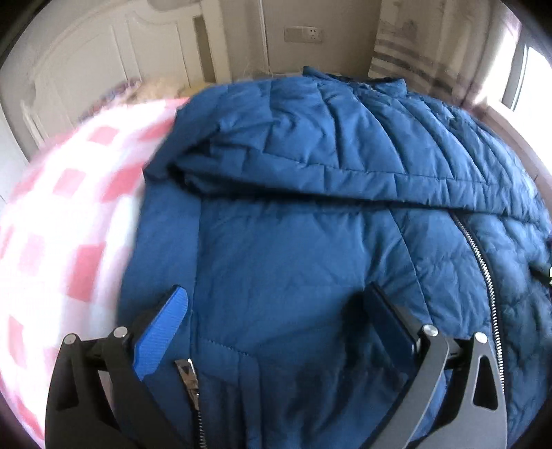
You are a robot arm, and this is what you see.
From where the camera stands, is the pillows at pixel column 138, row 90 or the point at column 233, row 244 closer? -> point at column 233, row 244
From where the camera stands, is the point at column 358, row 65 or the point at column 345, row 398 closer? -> point at column 345, row 398
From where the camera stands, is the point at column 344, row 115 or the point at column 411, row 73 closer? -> point at column 344, row 115
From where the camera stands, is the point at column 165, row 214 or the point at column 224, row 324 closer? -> point at column 224, row 324
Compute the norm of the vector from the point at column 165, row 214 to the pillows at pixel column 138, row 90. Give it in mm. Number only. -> 894
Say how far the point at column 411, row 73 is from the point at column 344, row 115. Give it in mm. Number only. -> 751
